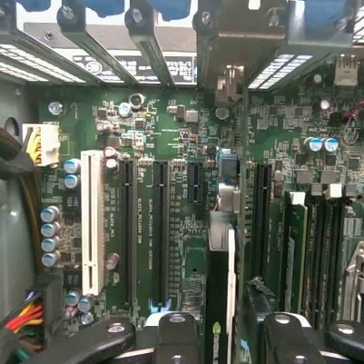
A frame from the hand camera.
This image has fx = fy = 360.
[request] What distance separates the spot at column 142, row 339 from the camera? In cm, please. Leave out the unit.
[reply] 10.0
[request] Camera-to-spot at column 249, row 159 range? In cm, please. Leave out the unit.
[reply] 21.8
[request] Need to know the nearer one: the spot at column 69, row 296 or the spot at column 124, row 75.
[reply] spot at column 124, row 75
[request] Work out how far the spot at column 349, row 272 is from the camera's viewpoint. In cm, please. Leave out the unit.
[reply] 21.8
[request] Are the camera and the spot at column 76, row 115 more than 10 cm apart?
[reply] Yes.
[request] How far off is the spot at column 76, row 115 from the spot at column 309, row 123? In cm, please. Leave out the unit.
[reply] 14.1
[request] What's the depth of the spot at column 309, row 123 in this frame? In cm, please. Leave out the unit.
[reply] 21.3
